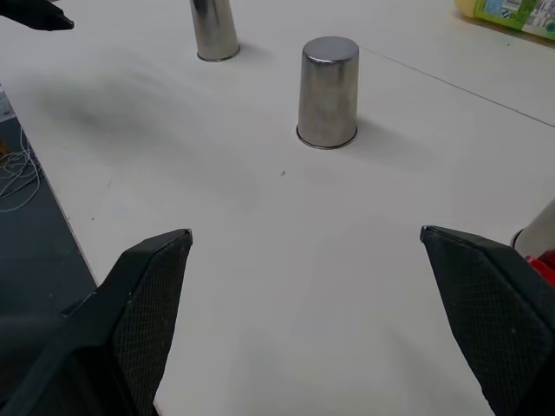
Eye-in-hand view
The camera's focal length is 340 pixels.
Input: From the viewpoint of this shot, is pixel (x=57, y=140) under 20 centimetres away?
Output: nope
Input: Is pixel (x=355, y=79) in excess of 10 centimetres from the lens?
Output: yep
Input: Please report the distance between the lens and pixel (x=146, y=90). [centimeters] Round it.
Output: 39 centimetres, roughly.
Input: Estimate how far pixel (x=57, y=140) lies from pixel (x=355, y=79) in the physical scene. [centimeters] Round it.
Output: It's about 30 centimetres.
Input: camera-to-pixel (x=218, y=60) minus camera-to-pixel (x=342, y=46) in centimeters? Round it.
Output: It's 17 centimetres deeper.
